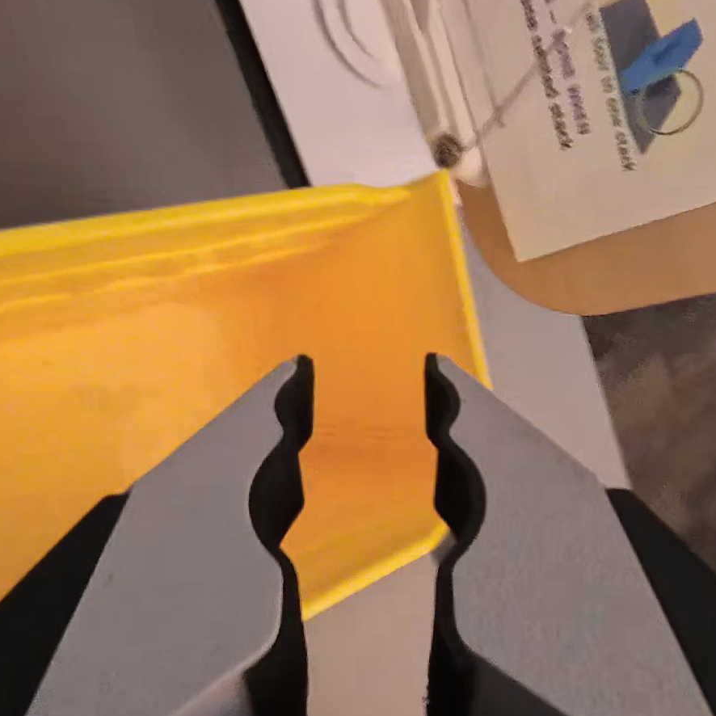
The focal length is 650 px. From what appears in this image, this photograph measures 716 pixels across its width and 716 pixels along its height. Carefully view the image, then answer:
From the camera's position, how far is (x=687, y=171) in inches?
8.50

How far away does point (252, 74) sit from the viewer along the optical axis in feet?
1.189

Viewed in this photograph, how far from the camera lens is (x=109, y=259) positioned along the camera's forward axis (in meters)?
0.178

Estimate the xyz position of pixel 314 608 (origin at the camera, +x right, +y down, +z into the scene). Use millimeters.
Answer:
(-14, 81, 201)

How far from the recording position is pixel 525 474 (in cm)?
9.6

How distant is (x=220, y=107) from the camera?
35.1 cm

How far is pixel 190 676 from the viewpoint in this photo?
0.218 feet

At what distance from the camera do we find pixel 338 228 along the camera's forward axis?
23.2 centimetres

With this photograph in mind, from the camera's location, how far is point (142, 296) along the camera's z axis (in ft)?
0.860

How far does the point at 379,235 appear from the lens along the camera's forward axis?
9.31 inches

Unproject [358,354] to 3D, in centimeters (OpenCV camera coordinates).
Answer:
(0.1, 0.0, 27.4)
